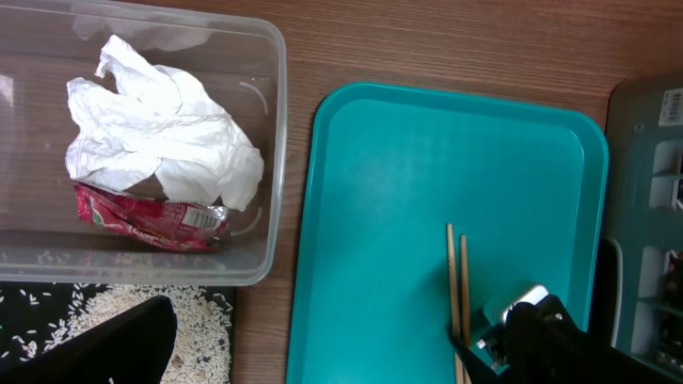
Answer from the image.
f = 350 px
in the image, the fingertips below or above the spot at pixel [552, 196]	below
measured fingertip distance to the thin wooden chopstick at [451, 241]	0.28 m
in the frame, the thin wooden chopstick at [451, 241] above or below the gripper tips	above
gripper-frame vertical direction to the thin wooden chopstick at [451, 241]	down
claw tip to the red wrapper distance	0.26 m
